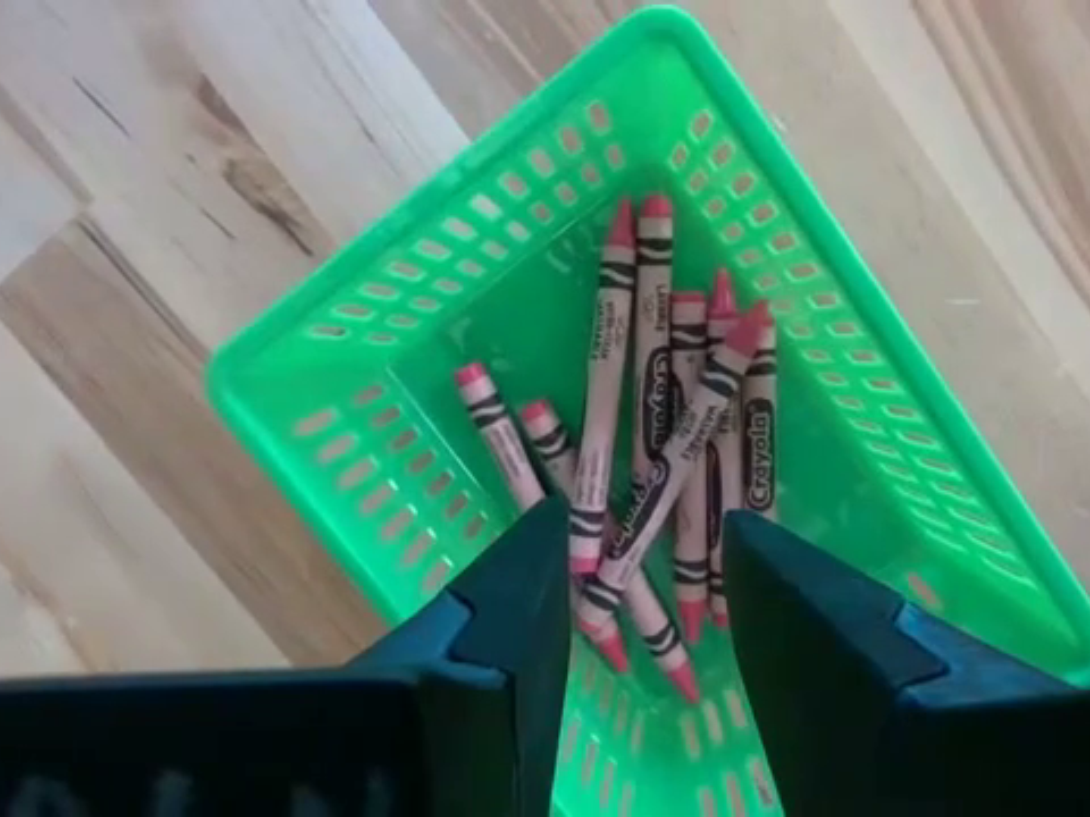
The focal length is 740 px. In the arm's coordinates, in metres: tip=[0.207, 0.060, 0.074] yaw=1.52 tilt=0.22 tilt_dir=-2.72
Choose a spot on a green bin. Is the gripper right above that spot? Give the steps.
Green bin: pixel (423, 341)
Spot straight below the gripper: (670, 438)
Error right in the image ~ -0.064 m
Error up in the image ~ 0.023 m
Image right, in the arm's axes = (cos(yaw), sin(yaw)) = (cos(1.52), sin(1.52)) = (0.051, 0.999)
Image up, in the arm's axes = (-sin(yaw), cos(yaw)) = (-0.999, 0.051)
Move = error right * image right + error up * image up = -0.064 * (0.051, 0.999) + 0.023 * (-0.999, 0.051) = (-0.026, -0.063) m
New position = tip + move = (0.207, 0.060) + (-0.026, -0.063) = (0.181, -0.003) m
Distance to move = sqrt((-0.026)**2 + (-0.063)**2) = 0.068 m
Lined up (within 0.02 m)? 0.068 >= 0.02, so no
